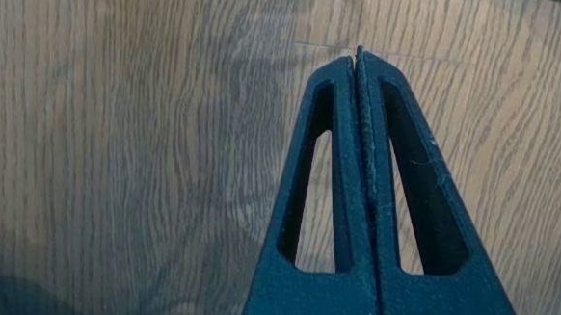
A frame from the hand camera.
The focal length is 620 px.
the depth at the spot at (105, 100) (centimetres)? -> 44 cm
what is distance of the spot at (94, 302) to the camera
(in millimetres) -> 525 mm
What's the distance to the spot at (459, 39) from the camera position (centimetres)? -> 41 cm
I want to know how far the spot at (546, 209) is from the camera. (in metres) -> 0.46 m
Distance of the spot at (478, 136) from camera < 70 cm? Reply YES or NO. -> YES
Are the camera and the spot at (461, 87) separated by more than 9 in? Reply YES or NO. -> YES
